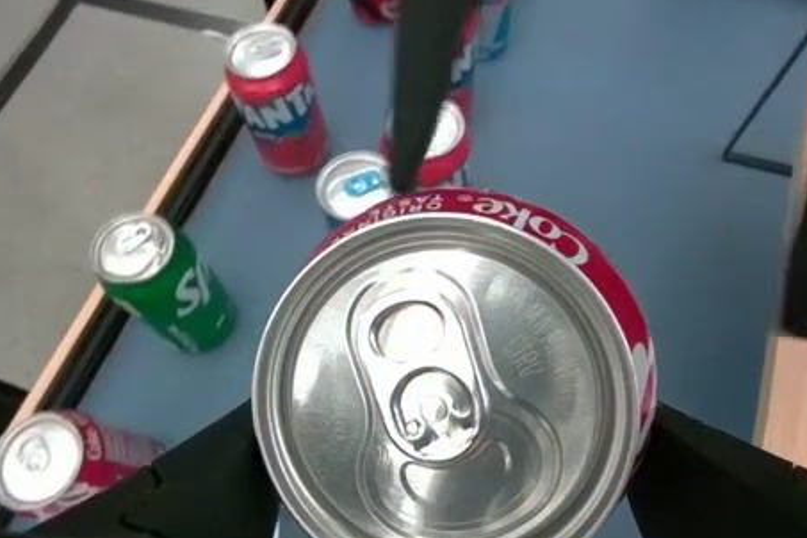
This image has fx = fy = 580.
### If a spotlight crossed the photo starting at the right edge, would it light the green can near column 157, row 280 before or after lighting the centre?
after

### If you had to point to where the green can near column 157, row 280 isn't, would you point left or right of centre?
right

